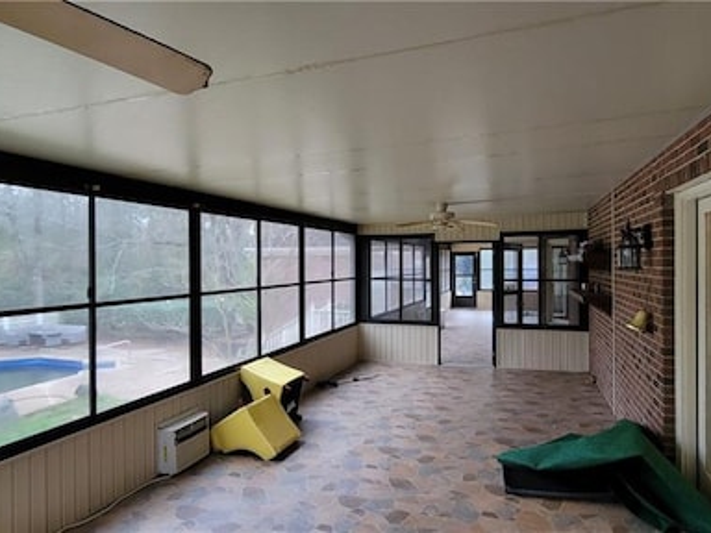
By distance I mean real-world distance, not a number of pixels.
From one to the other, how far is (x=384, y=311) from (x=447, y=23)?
7115 millimetres

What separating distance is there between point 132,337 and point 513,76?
335cm

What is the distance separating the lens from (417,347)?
7828mm

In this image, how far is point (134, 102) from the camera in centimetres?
200

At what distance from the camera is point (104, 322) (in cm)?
357

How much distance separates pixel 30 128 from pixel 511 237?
6356 mm

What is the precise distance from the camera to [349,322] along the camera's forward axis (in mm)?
7975

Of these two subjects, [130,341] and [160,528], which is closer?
[160,528]

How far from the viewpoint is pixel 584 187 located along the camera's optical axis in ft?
15.3

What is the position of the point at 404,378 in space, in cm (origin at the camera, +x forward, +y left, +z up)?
(682, -71, -159)

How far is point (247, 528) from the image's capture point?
306cm

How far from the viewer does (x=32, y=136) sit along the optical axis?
2.52 metres

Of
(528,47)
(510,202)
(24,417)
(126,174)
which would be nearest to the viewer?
(528,47)

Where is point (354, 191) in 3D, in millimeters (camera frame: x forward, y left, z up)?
(4605, -3, 713)

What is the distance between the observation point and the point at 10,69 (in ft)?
5.37

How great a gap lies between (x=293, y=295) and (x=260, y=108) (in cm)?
444

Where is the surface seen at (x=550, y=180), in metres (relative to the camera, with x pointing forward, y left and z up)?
(4.14, -1.71, 0.75)

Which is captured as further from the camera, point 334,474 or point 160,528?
point 334,474

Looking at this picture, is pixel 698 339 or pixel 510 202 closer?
pixel 698 339

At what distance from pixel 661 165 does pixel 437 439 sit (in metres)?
2.90

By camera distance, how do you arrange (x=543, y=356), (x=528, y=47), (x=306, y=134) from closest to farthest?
(x=528, y=47)
(x=306, y=134)
(x=543, y=356)

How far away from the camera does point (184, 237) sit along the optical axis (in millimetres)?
4366

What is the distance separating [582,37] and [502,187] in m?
3.15
